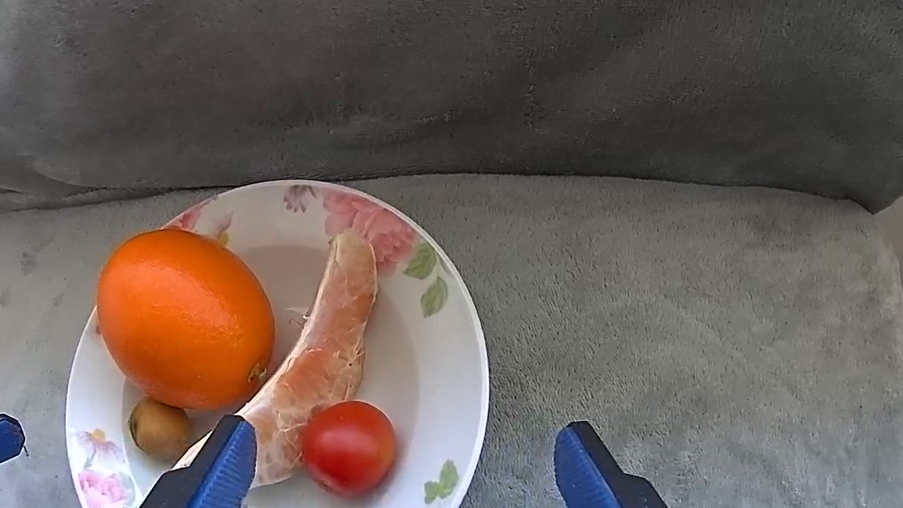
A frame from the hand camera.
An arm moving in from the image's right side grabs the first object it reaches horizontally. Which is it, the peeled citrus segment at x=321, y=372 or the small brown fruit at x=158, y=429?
the peeled citrus segment

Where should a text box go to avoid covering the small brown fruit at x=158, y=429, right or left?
right

